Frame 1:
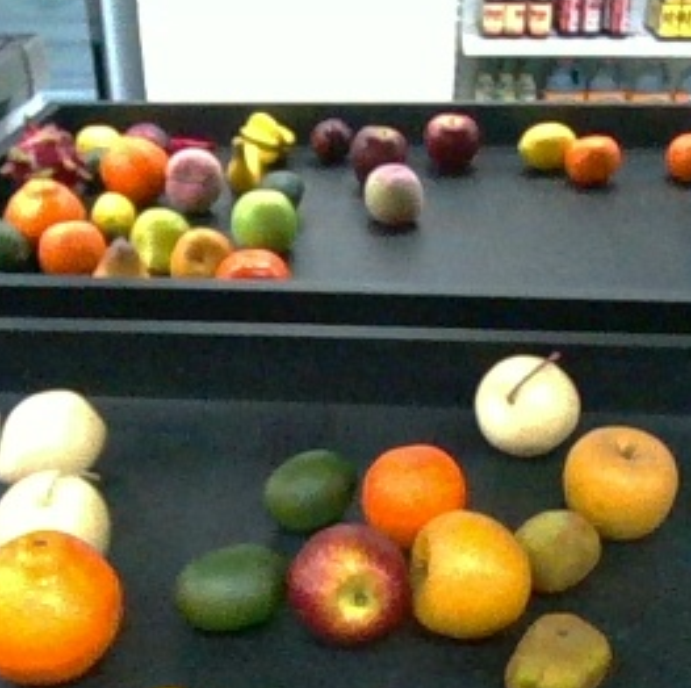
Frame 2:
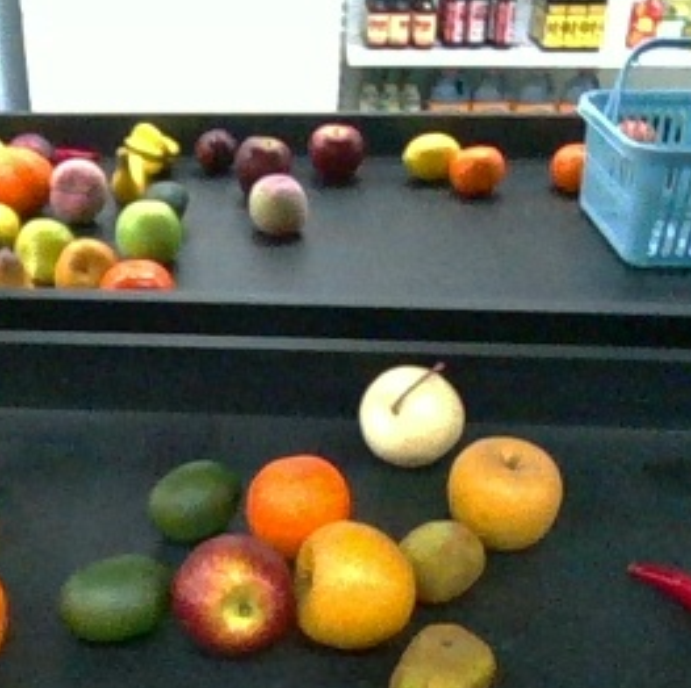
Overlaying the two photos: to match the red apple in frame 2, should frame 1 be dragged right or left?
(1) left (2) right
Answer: (1)
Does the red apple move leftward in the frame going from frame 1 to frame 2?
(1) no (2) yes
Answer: (2)
